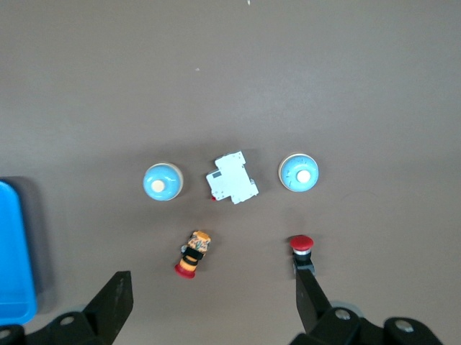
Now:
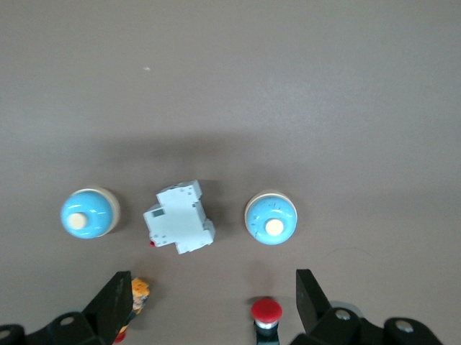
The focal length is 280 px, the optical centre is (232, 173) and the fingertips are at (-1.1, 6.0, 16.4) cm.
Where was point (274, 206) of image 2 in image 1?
[301, 162]
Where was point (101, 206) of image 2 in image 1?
[172, 175]
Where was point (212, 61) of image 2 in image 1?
[246, 59]
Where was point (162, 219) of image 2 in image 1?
[220, 179]
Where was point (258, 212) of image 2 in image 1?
[290, 168]
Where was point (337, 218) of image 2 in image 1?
[348, 168]
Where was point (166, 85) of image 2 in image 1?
[212, 80]
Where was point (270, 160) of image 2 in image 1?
[294, 129]
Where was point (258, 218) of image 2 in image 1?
[290, 171]
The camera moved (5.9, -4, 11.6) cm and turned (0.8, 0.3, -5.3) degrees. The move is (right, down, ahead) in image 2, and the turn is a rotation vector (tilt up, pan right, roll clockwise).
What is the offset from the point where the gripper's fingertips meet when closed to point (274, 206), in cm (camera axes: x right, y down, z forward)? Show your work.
In image 1: (301, 162)
Lens distortion: small
Corrected for the turn = (301, 162) rotated by (-0.8, -0.3, 5.3) degrees = (300, 172)
Disparity in y = 172 - 206 = -34 px
Pixels from centre = 172 - 173 = -1 px
Depth = (focal length · move down - pixels from centre · move ahead) / disparity = (280 · (-4) - (-1) · 11.6) / (-34) = (-1120 - (-11.6)) / (-34) = -1108.4 / (-34) = 32.6 cm
Right of the camera = (x - centre x) · depth / focal length = (274 - 232) · 32.6 / 280 = 4.9 cm
Down from the camera = (y - centre y) · depth / focal length = (206 - 173) · 32.6 / 280 = 3.8 cm
From the fingertips = (right, down, depth) - fingertips = (4.9, 3.8, 32.6) - (-1.1, 6.0, 16.4) = (6.0, -2.2, 16.2) cm
Between the fingers? no
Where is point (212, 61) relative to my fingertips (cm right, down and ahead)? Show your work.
In image 1: (246, 59)
Lens distortion: small
Corrected for the turn = (246, 59) rotated by (-0.8, -0.3, 5.3) degrees = (255, 65)
Disparity in x = 255 - 212 = 43 px
Pixels from centre = 255 - 232 = 23 px
Depth = (focal length · move right - pixels from centre · move ahead) / disparity = (280 · 5.9 - 23 · 11.6) / 43 = (1652 - 266.8) / 43 = 1385.2 / 43 = 32.2 cm
Right of the camera ≈ -2.2 cm
Down from the camera ≈ -13.0 cm
From the fingertips = (right, down, depth) - fingertips = (-2.2, -13.0, 32.2) - (-1.1, 6.0, 16.4) = (-1.1, -19.0, 15.8) cm
Between the fingers? no
